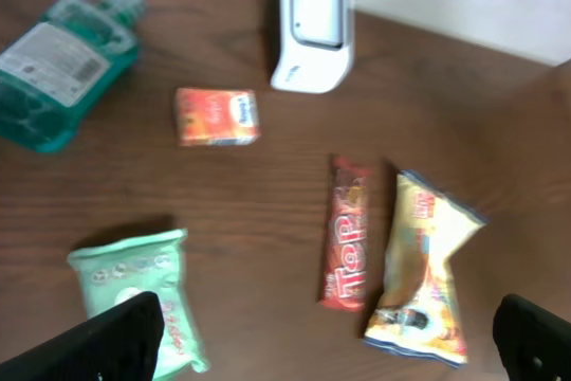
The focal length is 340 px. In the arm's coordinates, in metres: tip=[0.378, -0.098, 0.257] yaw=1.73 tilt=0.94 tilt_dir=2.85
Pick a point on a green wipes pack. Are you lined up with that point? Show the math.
Green wipes pack: pixel (127, 268)
Spot straight below the gripper: (179, 314)
Offset right in the image ≈ -0.044 m
Offset up in the image ≈ 0.033 m
Image right, in the arm's axes = (cos(yaw), sin(yaw)) = (cos(1.73), sin(1.73)) = (-0.159, 0.987)
Image up, in the arm's axes = (-sin(yaw), cos(yaw)) = (-0.987, -0.159)
Move = offset right × image right + offset up × image up = -0.044 × (-0.159, 0.987) + 0.033 × (-0.987, -0.159) = (-0.026, -0.049) m
Target = tip + move = (0.378, -0.098) + (-0.026, -0.049) = (0.352, -0.147) m
Length of the move = √((-0.026)² + (-0.049)²) = 0.055 m
Lined up (within 0.02 m)? 0.055 ≥ 0.02, so no
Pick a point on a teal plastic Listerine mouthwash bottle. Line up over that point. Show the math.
Teal plastic Listerine mouthwash bottle: pixel (54, 72)
Spot straight below the gripper: (179, 314)
Offset right in the image ≈ -0.126 m
Offset up in the image ≈ 0.184 m
Image right, in the arm's axes = (cos(yaw), sin(yaw)) = (cos(1.73), sin(1.73)) = (-0.159, 0.987)
Image up, in the arm's axes = (-sin(yaw), cos(yaw)) = (-0.987, -0.159)
Move = offset right × image right + offset up × image up = -0.126 × (-0.159, 0.987) + 0.184 × (-0.987, -0.159) = (-0.162, -0.154) m
Target = tip + move = (0.378, -0.098) + (-0.162, -0.154) = (0.216, -0.252) m
Length of the move = √((-0.162)² + (-0.154)²) = 0.224 m
Lined up to begin with (within 0.02 m)? 0.224 ≥ 0.02, so no
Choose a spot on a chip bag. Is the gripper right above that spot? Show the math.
Chip bag: pixel (413, 329)
Spot straight below the gripper: (179, 314)
Offset right in the image ≈ 0.253 m
Offset up in the image ≈ -0.013 m
Image right, in the arm's axes = (cos(yaw), sin(yaw)) = (cos(1.73), sin(1.73)) = (-0.159, 0.987)
Image up, in the arm's axes = (-sin(yaw), cos(yaw)) = (-0.987, -0.159)
Move = offset right × image right + offset up × image up = 0.253 × (-0.159, 0.987) + (-0.013) × (-0.987, -0.159) = (-0.027, 0.252) m
Target = tip + move = (0.378, -0.098) + (-0.027, 0.252) = (0.351, 0.154) m
Length of the move = √((-0.027)² + 0.252²) = 0.253 m
Lined up (within 0.02 m)? 0.253 ≥ 0.02, so no
